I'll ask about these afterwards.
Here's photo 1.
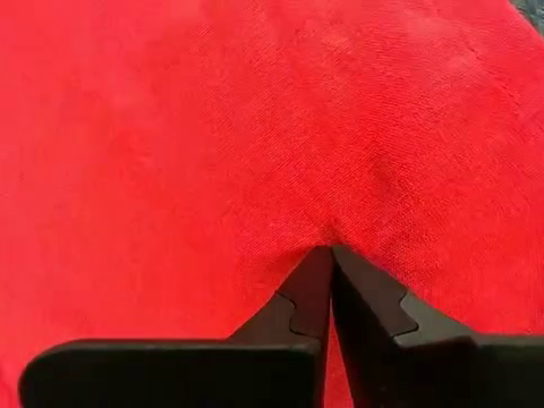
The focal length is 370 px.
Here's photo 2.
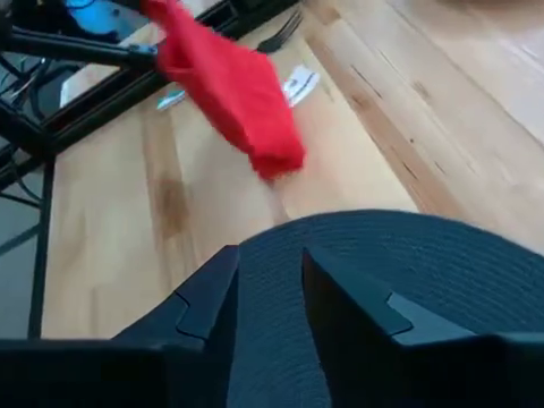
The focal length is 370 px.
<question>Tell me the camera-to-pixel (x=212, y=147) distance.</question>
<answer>399 mm</answer>
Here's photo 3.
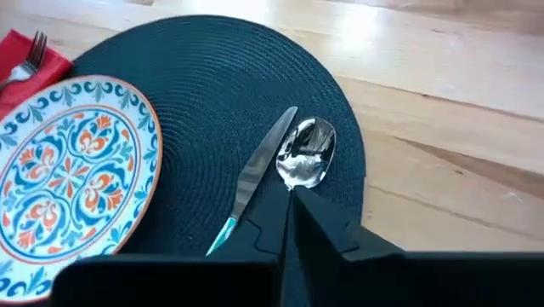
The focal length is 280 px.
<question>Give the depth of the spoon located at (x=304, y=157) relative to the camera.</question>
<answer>208 mm</answer>
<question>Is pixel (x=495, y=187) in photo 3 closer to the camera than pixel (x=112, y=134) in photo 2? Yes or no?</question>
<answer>yes</answer>
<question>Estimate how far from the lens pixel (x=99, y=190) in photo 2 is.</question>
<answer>442 mm</answer>
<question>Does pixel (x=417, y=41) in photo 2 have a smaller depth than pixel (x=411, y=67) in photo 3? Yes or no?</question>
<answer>no</answer>
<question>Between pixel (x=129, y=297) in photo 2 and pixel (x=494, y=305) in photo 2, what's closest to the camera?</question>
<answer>pixel (x=494, y=305) in photo 2</answer>
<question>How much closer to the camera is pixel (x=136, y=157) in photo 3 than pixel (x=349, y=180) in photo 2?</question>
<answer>68 mm</answer>
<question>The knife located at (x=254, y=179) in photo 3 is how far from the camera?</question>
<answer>230 mm</answer>
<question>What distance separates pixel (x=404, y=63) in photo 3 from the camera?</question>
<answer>253 mm</answer>
